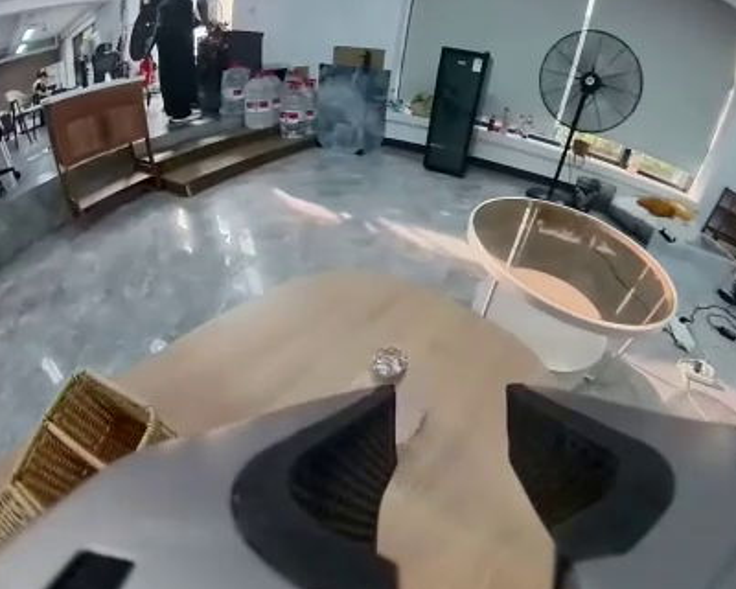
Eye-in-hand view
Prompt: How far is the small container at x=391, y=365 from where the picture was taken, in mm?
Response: Depth: 259 mm.

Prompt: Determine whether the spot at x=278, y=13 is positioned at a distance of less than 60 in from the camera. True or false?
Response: false

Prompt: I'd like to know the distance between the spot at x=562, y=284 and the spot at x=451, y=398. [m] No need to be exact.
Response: About 0.84 m apart.

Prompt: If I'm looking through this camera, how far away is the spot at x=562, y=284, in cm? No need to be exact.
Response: The camera is 88 cm from the spot at x=562, y=284.

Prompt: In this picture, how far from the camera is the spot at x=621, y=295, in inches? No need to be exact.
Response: Somewhere near 26 in.

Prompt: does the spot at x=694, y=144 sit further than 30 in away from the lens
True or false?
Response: true

